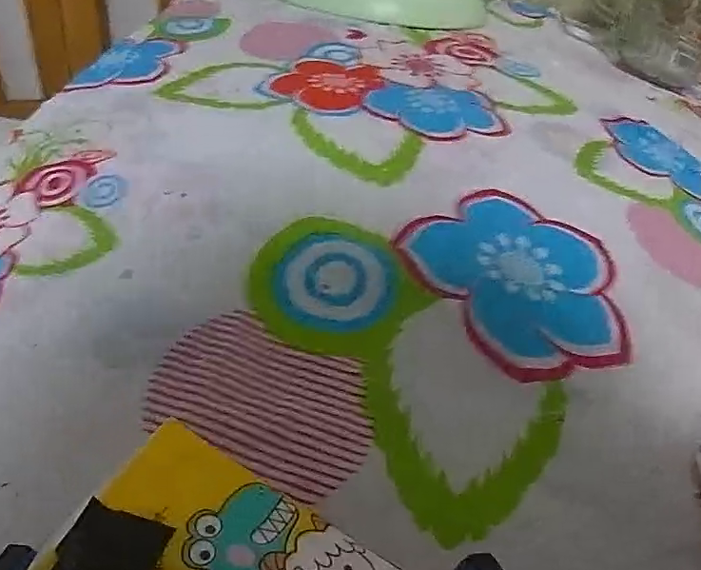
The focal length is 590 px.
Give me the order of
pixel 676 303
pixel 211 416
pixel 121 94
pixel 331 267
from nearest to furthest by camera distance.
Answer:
pixel 211 416 → pixel 331 267 → pixel 676 303 → pixel 121 94

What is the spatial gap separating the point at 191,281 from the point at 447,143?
140 millimetres

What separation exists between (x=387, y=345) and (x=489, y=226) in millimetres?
76

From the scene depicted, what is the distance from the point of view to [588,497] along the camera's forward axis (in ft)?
0.44

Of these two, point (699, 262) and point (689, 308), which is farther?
point (699, 262)

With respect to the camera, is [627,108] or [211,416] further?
[627,108]

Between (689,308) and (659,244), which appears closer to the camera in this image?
(689,308)

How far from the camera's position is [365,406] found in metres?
0.14

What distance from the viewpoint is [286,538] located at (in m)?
0.09

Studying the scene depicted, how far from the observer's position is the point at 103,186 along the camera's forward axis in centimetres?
20.0

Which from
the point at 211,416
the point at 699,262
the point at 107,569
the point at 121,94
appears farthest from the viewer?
the point at 121,94

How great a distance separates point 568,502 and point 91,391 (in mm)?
124

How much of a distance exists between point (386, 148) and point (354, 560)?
0.18 m

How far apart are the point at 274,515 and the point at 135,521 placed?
0.03 meters

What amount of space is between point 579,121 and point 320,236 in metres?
0.20

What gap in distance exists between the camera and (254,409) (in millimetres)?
139

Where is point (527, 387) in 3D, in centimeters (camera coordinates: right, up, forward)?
(5.0, -2.7, 15.8)

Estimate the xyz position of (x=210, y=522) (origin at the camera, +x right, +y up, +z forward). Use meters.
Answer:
(-0.023, -0.040, 0.092)

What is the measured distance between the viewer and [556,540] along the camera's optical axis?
12.5 centimetres

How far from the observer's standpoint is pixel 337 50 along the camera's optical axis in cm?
32.6

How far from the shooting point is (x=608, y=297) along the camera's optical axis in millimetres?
195

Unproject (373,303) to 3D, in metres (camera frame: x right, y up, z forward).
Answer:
(0.007, -0.005, 0.173)

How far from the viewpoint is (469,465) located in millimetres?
137
